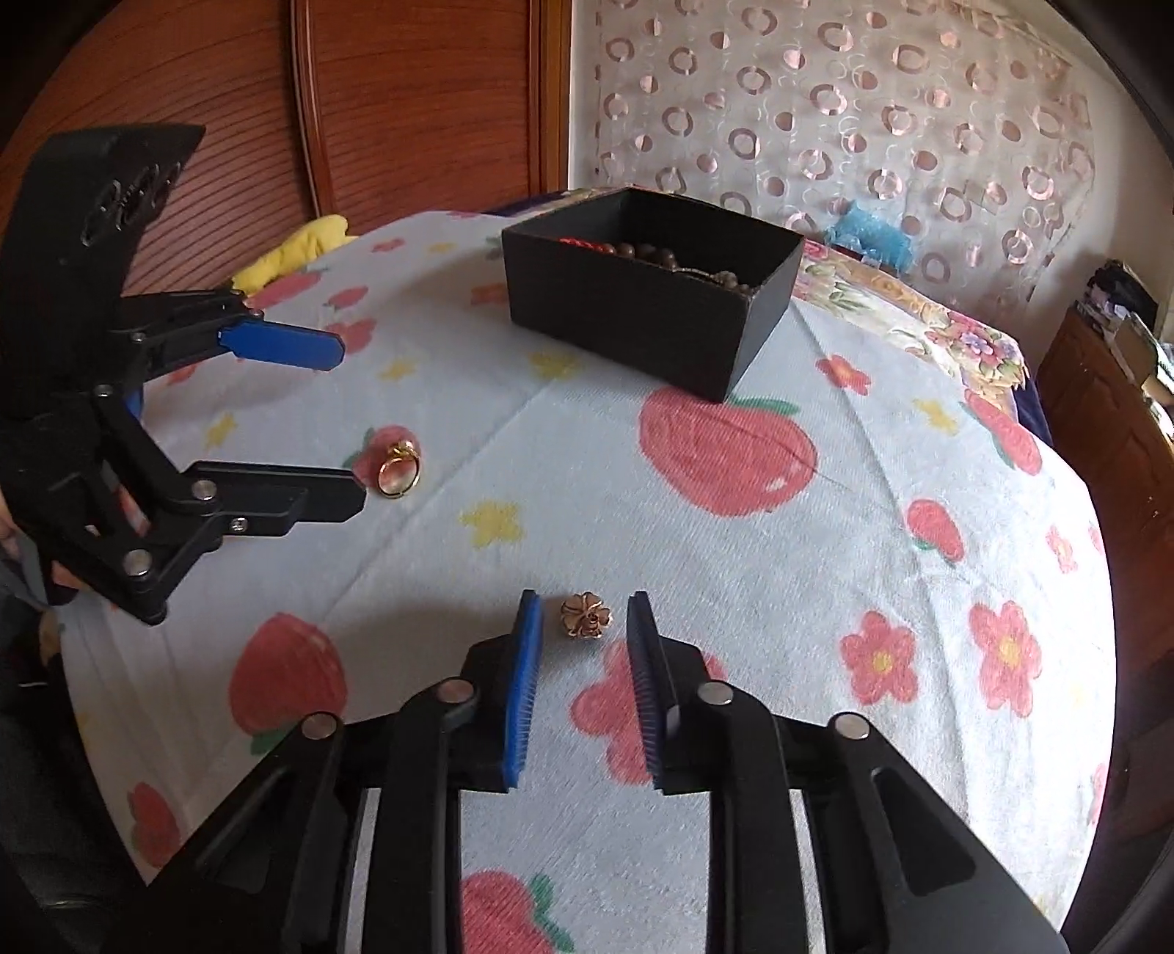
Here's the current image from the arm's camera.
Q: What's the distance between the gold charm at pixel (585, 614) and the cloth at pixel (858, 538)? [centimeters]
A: 11 cm.
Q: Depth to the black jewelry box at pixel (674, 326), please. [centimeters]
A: 18 cm.
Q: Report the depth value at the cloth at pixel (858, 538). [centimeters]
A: 15 cm.
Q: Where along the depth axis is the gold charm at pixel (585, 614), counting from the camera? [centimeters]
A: 13 cm.
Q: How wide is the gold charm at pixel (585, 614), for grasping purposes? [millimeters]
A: 14 mm.
